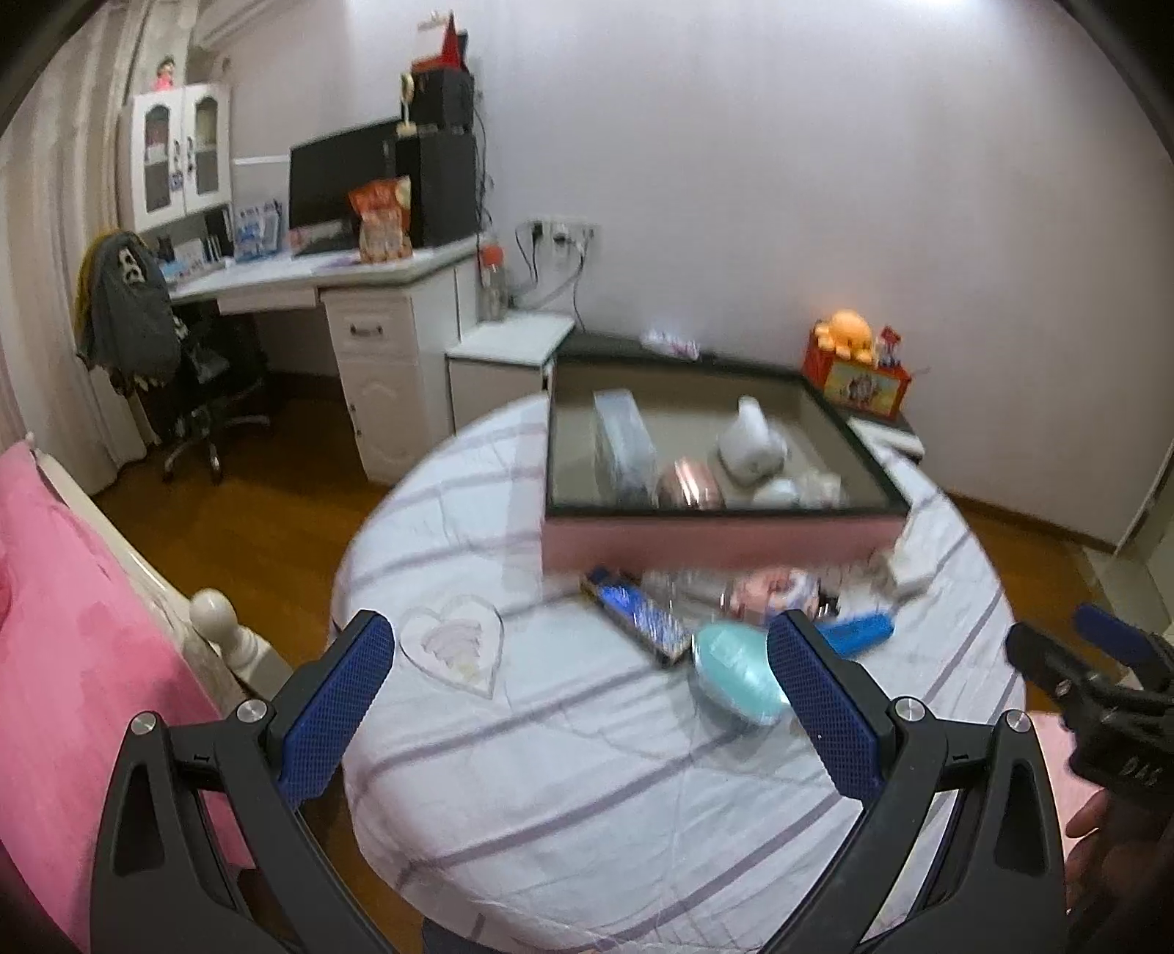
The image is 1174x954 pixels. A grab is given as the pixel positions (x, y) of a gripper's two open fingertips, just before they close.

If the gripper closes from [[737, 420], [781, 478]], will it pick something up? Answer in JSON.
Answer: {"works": true}

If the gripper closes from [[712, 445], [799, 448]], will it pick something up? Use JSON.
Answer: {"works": false, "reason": "slips"}

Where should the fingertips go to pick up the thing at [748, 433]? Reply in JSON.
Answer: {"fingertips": [[729, 420], [776, 477]]}

